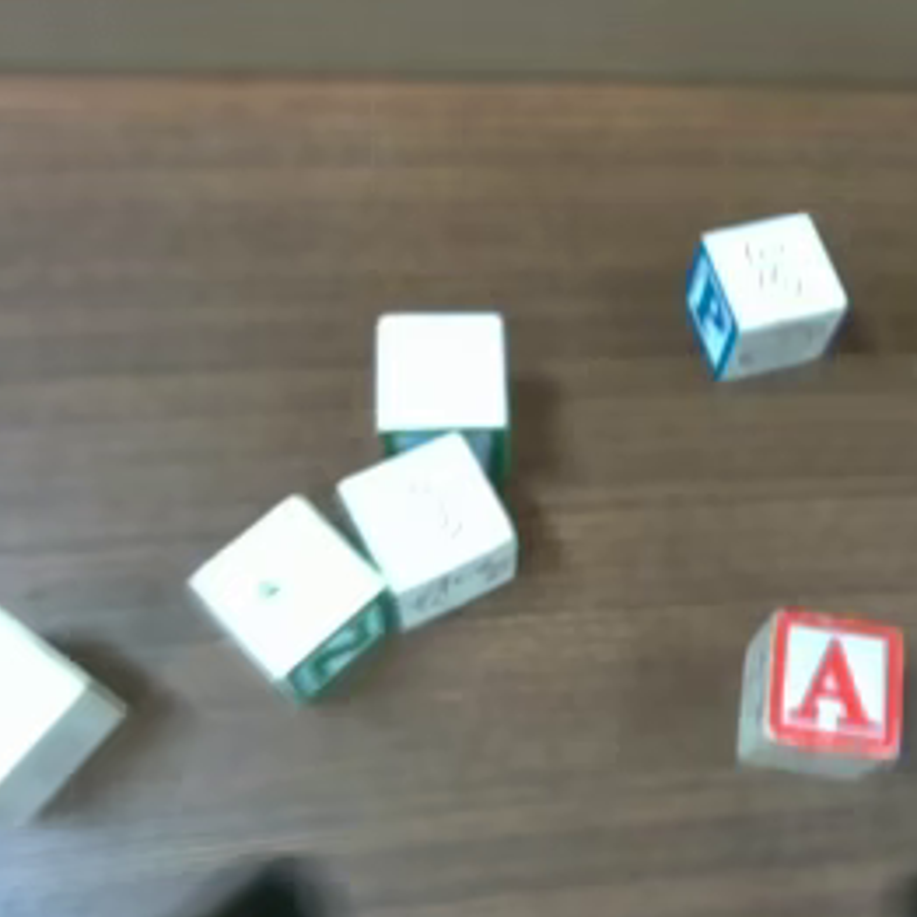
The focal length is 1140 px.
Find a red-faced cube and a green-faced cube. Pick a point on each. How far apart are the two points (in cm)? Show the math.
Red-faced cube: pixel (820, 687), depth ≈ 25.0 cm
Green-faced cube: pixel (292, 593), depth ≈ 24.4 cm
Gap across the image ≈ 11.6 cm
Depth gap = 25.0 - 24.4 = 0.6 cm
Distance = √(gap across the image² + depth gap²) = √(11.6² + 0.6²) = 11.6 cm
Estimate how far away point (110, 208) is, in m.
0.31
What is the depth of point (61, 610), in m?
0.27
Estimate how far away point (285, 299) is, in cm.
30.6
